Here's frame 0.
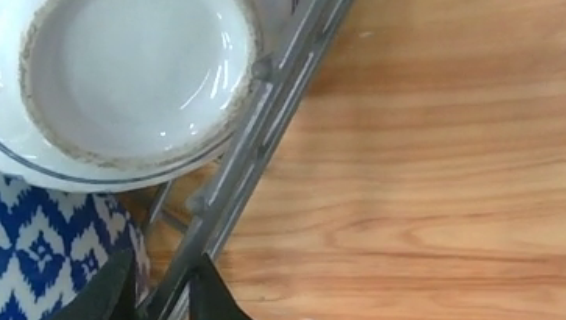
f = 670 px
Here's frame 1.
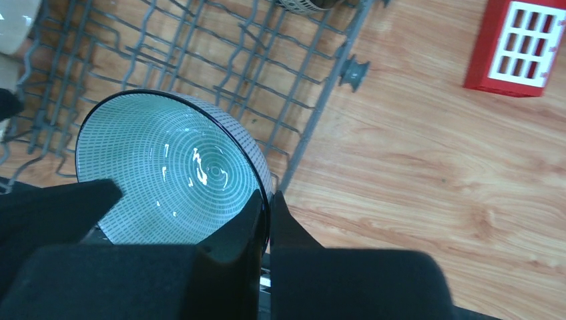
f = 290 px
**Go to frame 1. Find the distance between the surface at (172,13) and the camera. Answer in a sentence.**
The range from the camera to the surface at (172,13) is 31.5cm.

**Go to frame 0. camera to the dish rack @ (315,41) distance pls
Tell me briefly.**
The depth of the dish rack @ (315,41) is 13.7cm.

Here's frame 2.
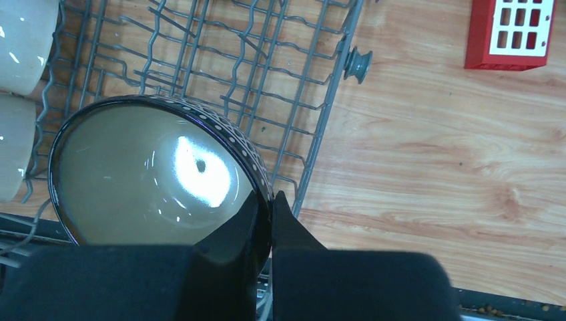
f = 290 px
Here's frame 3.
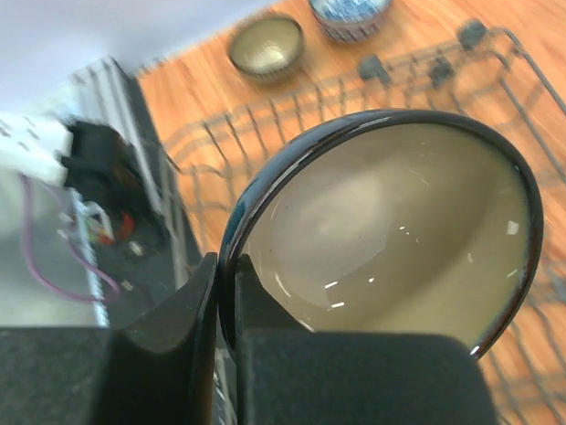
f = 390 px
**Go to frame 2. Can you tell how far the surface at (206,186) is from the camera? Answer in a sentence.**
The range from the camera to the surface at (206,186) is 17.6cm.

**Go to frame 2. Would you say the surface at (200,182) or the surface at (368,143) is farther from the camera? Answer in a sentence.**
Of the surface at (200,182) and the surface at (368,143), the one sitting further away is the surface at (368,143).

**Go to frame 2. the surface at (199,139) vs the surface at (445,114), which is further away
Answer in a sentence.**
Given the surface at (199,139) and the surface at (445,114), the farther one from the lens is the surface at (445,114).

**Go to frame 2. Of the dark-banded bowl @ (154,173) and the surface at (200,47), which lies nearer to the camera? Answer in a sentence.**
Checking the dark-banded bowl @ (154,173) against the surface at (200,47), the one with less depth is the dark-banded bowl @ (154,173).

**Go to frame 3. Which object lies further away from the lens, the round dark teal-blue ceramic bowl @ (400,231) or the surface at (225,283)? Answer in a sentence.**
Of the round dark teal-blue ceramic bowl @ (400,231) and the surface at (225,283), the camera is farther from the round dark teal-blue ceramic bowl @ (400,231).

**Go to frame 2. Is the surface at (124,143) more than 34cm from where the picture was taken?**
Nope

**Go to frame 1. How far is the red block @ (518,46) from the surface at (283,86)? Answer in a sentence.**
A string stretched from the red block @ (518,46) to the surface at (283,86) would measure 23.6cm.

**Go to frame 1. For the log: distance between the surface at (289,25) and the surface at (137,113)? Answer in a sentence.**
The direct distance between the surface at (289,25) and the surface at (137,113) works out to 22.0cm.

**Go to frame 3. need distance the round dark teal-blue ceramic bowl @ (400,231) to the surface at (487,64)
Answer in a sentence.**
Measured in 3D, the distance from the round dark teal-blue ceramic bowl @ (400,231) to the surface at (487,64) is 47.8cm.

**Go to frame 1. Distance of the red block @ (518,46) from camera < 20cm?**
Nope

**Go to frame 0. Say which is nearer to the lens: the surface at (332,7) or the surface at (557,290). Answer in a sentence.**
Between the surface at (332,7) and the surface at (557,290), the one that comes first in depth is the surface at (332,7).

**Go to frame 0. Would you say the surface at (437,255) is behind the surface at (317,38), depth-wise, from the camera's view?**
Yep

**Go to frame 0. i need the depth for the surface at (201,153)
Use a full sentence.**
The distance between the camera and the surface at (201,153) comes out to 14.7cm.

